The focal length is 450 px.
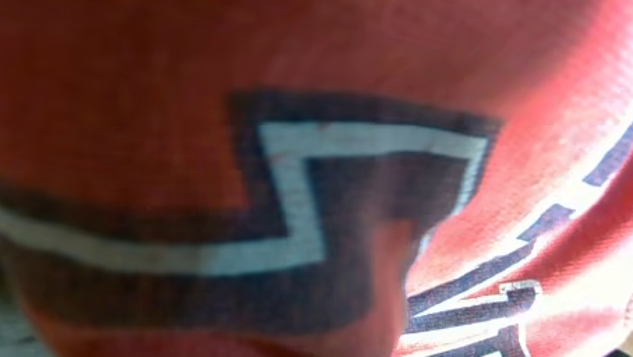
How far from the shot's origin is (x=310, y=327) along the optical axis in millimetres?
61

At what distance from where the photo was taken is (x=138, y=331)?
0.175ft

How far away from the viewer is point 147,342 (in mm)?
54

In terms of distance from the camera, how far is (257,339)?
2.33 inches
